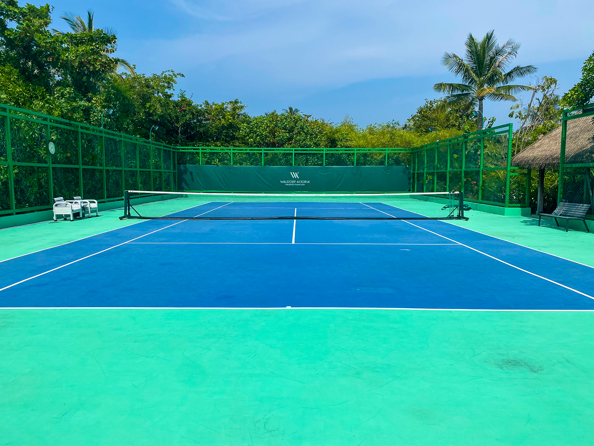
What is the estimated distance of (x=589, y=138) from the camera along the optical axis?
1429 centimetres

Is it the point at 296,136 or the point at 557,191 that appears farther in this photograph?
the point at 296,136

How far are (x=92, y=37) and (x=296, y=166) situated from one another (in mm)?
14610

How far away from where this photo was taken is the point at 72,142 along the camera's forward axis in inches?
688

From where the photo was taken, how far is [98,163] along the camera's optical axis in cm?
1952

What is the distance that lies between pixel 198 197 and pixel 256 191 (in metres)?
4.19

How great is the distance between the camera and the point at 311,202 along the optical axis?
26531mm

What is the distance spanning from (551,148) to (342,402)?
52.5ft

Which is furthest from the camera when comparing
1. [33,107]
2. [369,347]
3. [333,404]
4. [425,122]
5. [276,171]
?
[425,122]

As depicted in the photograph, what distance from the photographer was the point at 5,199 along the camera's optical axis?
13.9m

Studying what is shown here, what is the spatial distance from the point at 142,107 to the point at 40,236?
23.9 meters

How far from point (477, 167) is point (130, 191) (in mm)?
14598

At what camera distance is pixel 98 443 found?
2906mm

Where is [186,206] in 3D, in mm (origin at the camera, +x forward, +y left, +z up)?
(24312, 5789, 890)

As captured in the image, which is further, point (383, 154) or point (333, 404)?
point (383, 154)

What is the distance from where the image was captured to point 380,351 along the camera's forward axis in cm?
436

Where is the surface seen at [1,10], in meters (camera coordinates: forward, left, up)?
(25.17, 16.03, 11.52)

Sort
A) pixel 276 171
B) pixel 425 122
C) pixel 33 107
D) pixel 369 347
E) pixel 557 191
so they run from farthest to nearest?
pixel 425 122 > pixel 276 171 > pixel 33 107 > pixel 557 191 > pixel 369 347

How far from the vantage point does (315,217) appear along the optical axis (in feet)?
54.0

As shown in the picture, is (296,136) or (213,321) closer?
(213,321)

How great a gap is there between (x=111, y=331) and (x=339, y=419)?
283 cm

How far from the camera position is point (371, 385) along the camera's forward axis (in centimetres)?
367

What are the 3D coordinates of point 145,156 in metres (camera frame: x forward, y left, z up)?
(25.48, 8.35, 3.63)
